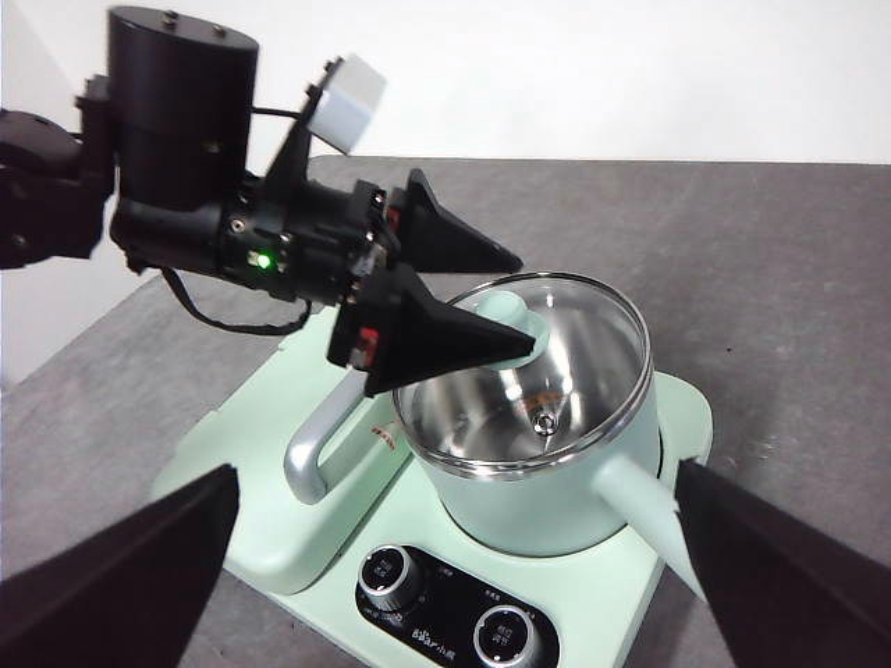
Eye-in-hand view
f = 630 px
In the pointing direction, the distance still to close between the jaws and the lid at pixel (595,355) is 24.5 centimeters.
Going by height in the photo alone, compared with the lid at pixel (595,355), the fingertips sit lower.
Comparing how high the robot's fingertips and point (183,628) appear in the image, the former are higher.
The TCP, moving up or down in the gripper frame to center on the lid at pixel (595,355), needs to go 7.9 centimeters down.
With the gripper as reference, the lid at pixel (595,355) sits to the right.
